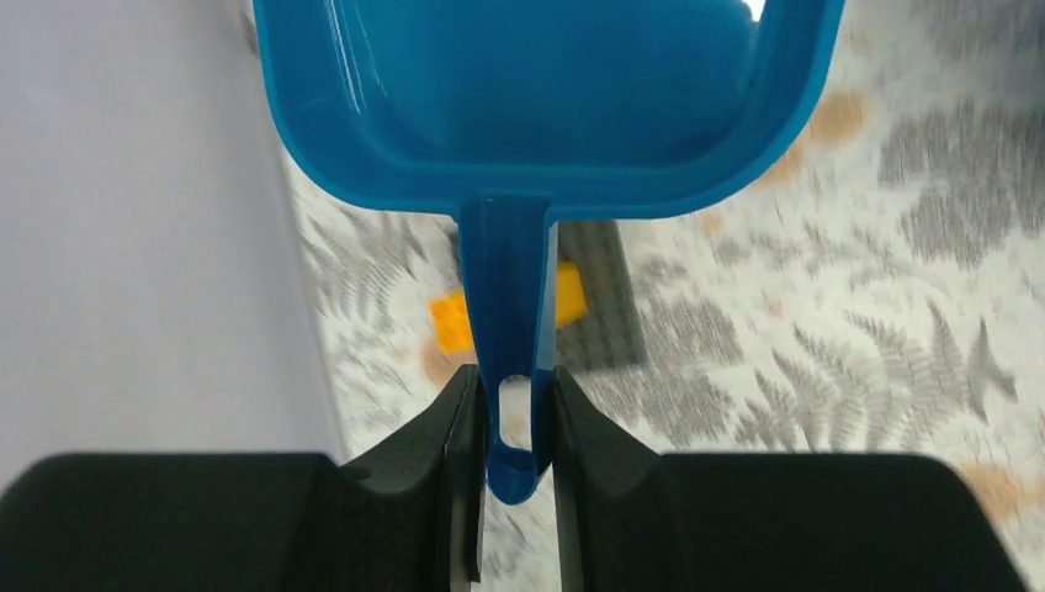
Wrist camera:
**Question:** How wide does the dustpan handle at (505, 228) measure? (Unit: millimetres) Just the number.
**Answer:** 18

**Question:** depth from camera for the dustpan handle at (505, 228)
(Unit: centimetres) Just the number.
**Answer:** 11.8

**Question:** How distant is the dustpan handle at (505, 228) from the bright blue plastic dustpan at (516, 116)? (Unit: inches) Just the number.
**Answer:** 1.1

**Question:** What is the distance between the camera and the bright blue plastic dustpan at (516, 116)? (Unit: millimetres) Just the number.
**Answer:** 126

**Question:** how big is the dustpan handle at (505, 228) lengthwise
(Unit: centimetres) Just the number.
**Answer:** 7.5

